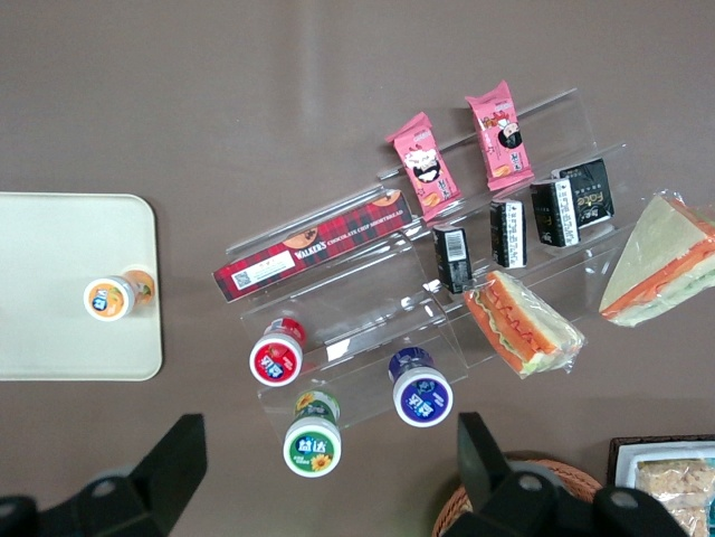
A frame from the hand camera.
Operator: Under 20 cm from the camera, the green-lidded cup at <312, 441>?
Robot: no
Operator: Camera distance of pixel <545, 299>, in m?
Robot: approx. 0.634 m
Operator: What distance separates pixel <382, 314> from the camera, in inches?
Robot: approx. 24.4 in
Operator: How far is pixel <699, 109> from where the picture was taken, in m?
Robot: approx. 0.601 m
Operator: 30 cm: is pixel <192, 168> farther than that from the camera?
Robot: yes
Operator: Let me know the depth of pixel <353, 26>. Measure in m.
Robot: approx. 0.566 m
